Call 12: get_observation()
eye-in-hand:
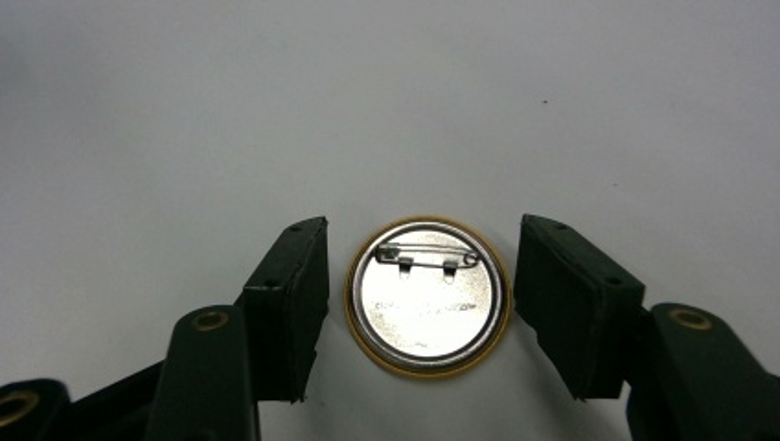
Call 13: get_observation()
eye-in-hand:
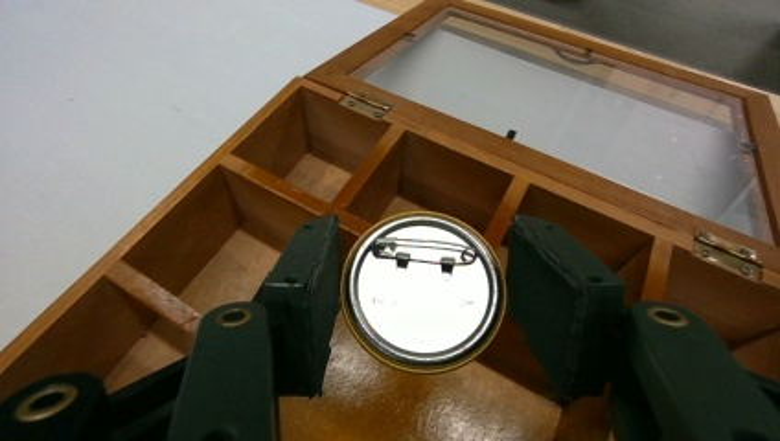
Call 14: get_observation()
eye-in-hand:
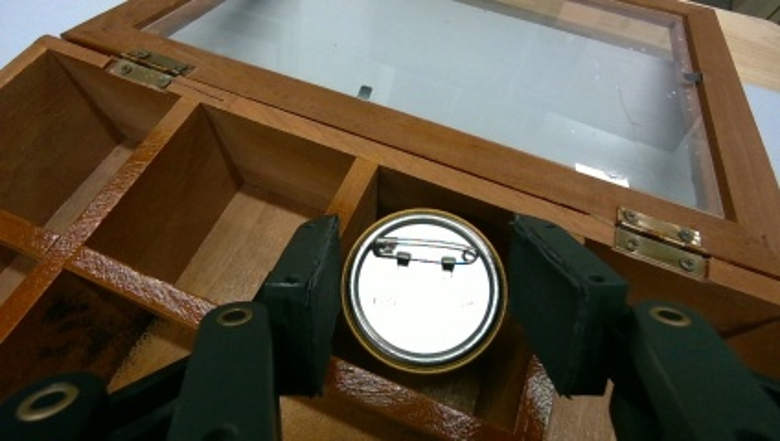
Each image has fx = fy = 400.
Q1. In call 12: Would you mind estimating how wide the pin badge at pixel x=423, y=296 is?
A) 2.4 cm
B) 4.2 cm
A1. B

